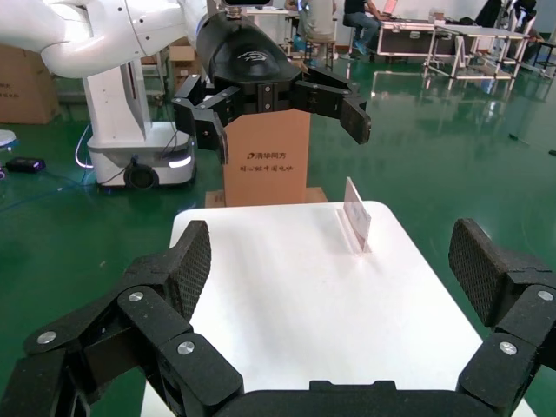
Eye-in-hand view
less depth (the printed brown carton at pixel [268, 160] vs the bare tabletop at pixel [285, 287]): The bare tabletop
less depth (the spot at pixel [277, 300] vs the small upright white card at pixel [357, 213]): The spot at pixel [277, 300]
less depth (the spot at pixel [4, 86] vs the spot at pixel [298, 265]): The spot at pixel [298, 265]
less depth (the spot at pixel [256, 301] vs the spot at pixel [27, 97]): The spot at pixel [256, 301]
the spot at pixel [129, 137] depth from viewpoint: 1.94 m
distance the bare tabletop at pixel [285, 287] to the small upright white card at pixel [357, 213]: 0.25 m
the spot at pixel [141, 151] distance from viewpoint: 1.96 m
the spot at pixel [129, 137] distance from the printed brown carton at pixel [268, 160]: 0.78 m
